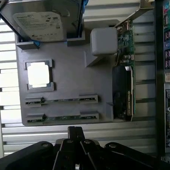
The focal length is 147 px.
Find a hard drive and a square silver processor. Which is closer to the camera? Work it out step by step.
Hard drive: at (43, 20), depth ≈ 20.3 cm
Square silver processor: at (39, 74), depth ≈ 29.4 cm
Compare the depths: 20.3 < 29.4
Closer: hard drive
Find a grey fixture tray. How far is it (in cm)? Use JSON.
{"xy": [68, 70], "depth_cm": 30.5}
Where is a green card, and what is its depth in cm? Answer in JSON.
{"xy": [127, 74], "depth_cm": 22.8}
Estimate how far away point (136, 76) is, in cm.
30.8
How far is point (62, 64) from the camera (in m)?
0.30
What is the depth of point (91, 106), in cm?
30.7
